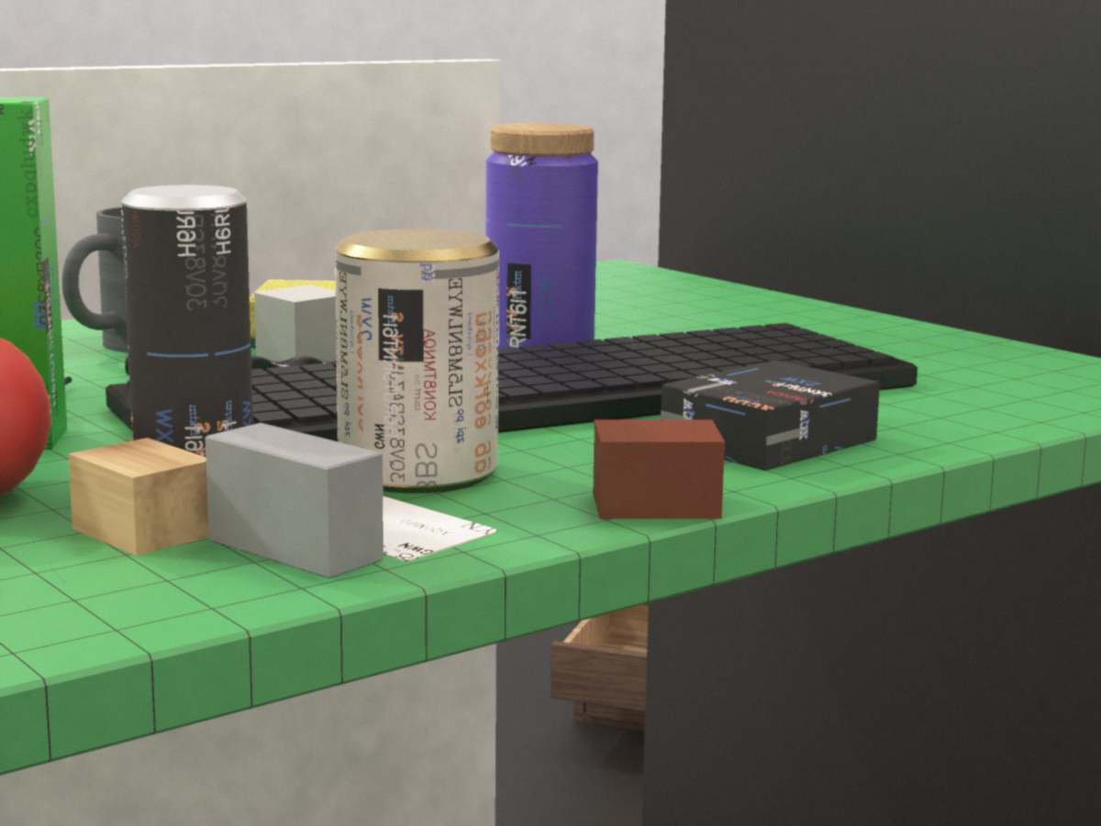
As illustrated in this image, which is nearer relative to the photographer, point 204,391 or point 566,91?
point 204,391

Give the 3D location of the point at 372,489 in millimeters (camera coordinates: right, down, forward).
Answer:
(-69, 30, 678)

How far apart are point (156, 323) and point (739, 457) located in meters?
0.281

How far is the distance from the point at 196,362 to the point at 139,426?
42 millimetres

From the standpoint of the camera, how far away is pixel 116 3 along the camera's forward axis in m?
3.979

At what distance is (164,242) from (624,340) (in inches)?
14.50

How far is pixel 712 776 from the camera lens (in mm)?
1525

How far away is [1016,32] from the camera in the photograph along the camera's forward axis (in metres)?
1.166

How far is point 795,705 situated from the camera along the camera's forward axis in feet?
4.684

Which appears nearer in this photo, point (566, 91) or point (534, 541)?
point (534, 541)

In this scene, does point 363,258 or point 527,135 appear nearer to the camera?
point 363,258

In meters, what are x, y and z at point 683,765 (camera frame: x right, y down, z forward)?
(0.119, 0.316, 1.556)

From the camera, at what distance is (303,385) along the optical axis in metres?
0.909

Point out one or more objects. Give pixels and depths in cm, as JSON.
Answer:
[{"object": "block", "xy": [295, 323], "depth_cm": 101.5}, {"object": "can", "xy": [419, 354], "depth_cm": 76.1}]

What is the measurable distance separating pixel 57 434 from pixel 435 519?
227 millimetres

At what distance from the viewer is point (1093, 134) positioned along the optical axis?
3.705 feet

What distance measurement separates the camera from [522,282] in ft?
3.406

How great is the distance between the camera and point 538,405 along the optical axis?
89.2 cm
